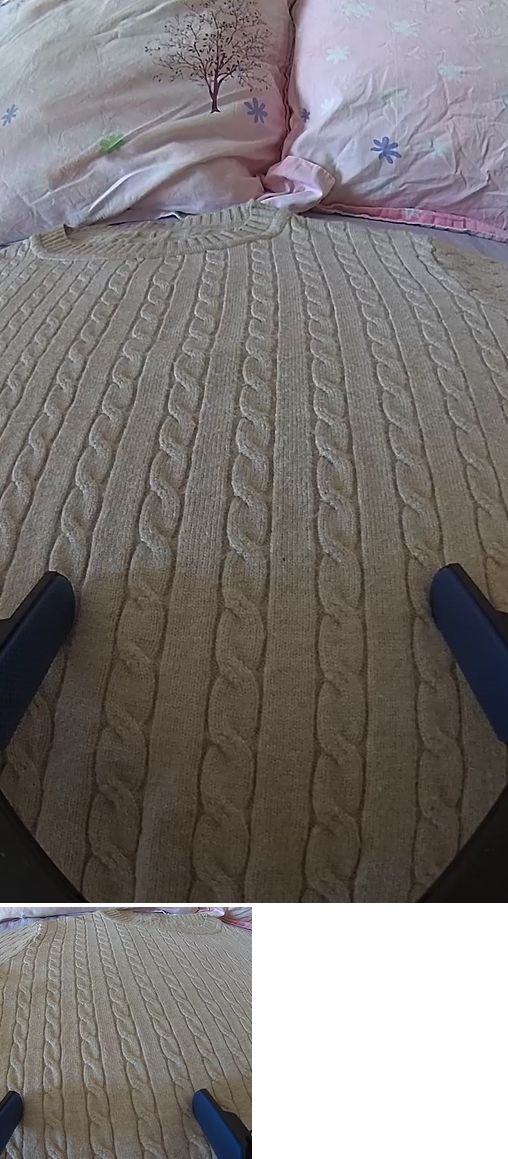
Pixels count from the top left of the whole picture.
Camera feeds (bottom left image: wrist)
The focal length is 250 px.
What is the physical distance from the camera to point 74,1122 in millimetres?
111

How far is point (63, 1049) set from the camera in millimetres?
142

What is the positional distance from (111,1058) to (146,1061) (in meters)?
0.022

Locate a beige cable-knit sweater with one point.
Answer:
(109, 1033)

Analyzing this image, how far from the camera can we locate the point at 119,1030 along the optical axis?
15.6 centimetres

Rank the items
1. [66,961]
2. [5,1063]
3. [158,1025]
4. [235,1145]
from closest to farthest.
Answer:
[235,1145] < [5,1063] < [158,1025] < [66,961]

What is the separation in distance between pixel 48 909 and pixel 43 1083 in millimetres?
314

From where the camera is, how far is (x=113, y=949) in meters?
0.236

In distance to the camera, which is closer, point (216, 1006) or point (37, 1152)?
point (37, 1152)

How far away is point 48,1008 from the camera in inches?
6.62

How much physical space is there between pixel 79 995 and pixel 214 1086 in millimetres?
127

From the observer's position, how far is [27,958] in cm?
22.4

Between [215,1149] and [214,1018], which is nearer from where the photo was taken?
[215,1149]

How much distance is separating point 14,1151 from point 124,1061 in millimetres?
88

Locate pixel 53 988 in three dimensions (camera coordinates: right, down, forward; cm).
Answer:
(-6.4, -4.0, 18.5)

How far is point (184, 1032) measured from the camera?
157mm

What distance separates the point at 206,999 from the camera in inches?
7.24

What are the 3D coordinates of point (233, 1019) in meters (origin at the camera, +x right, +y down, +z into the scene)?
(0.092, -0.012, 0.170)
